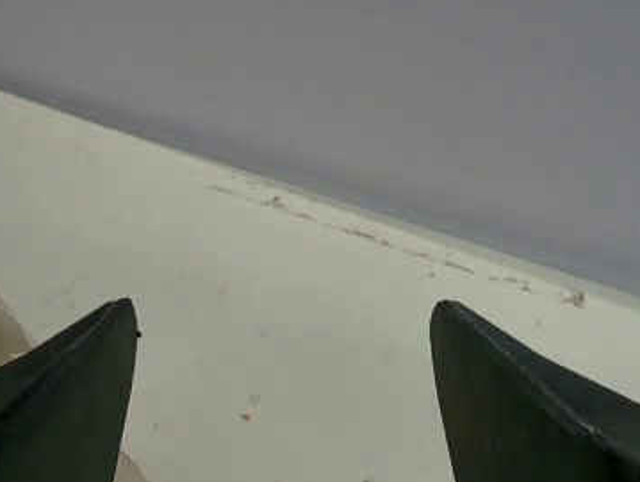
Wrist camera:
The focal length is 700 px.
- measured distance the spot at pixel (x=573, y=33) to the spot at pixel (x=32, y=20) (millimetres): 374
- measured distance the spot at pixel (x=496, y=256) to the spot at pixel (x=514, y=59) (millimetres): 183
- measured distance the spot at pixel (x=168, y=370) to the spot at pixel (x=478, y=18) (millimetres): 297
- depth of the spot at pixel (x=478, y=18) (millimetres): 367
